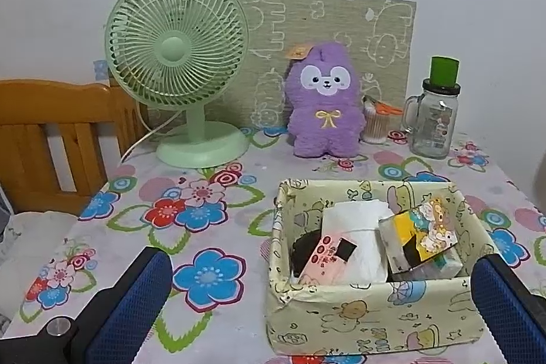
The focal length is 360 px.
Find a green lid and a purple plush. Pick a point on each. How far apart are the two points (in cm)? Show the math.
Green lid: at (444, 72), depth ~ 61.0 cm
Purple plush: at (325, 106), depth ~ 63.0 cm
Gap across the image ~ 22.3 cm
Depth gap = 63.0 - 61.0 = 2.0 cm
Straight-line distance = sqrt(gap across the image**2 + depth gap**2) = sqrt(22.3**2 + 2.0**2) = 22.4 cm
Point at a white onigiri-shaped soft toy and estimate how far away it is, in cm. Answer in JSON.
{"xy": [369, 246], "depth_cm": 31.6}
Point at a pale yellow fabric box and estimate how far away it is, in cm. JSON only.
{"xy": [374, 315], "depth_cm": 25.3}
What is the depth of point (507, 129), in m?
0.822
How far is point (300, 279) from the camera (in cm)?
33.2
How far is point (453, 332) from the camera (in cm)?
27.8
